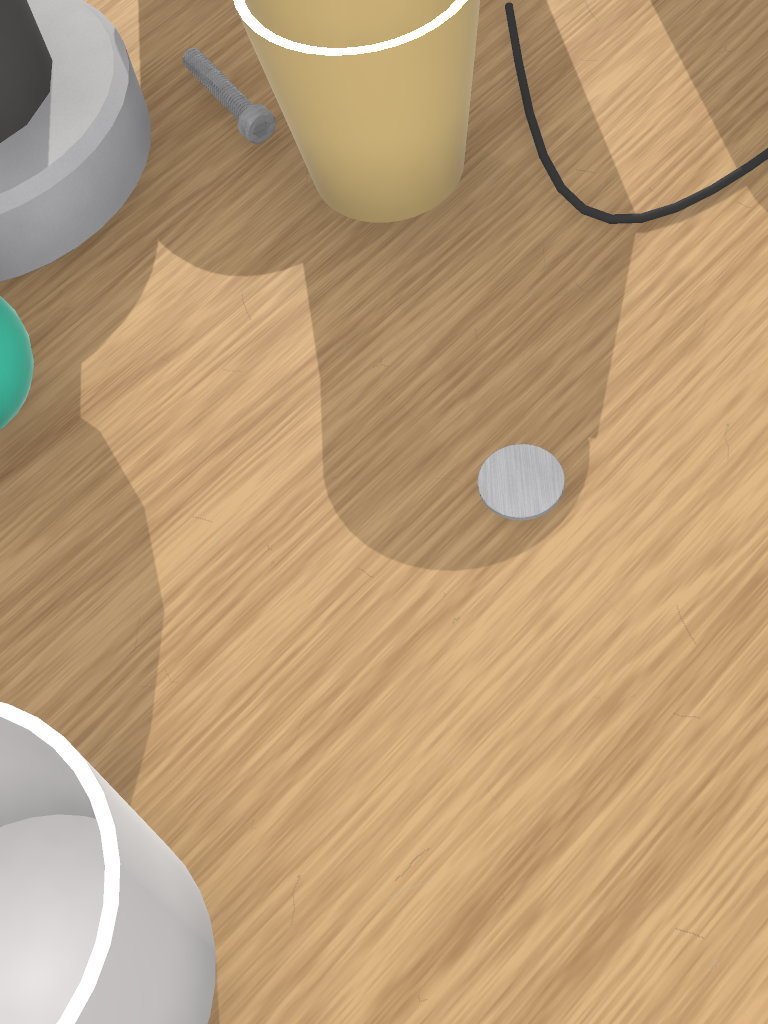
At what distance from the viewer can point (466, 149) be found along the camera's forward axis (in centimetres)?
43.4

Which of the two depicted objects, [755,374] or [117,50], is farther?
[117,50]

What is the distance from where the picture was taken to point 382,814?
32.0 centimetres

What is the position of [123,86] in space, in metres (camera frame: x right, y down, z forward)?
(-0.087, -0.142, 0.424)

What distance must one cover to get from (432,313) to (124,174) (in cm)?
11.9

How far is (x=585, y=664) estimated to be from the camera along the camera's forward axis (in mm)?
333

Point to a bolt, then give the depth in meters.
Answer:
[231, 98], 0.447 meters

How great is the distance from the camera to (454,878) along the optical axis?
12.18 inches

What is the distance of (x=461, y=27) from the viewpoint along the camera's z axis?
361 mm

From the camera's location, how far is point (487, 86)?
448 millimetres

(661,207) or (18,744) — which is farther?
(661,207)

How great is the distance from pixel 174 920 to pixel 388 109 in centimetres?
23.2

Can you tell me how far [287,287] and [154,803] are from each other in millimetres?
172

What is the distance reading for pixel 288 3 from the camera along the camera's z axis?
399 millimetres

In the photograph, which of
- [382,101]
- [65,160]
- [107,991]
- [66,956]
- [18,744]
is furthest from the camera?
[65,160]

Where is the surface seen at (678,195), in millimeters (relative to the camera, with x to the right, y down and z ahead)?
(95, -102, 412)

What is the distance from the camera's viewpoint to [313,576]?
0.36 meters

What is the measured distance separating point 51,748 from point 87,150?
22.4 centimetres
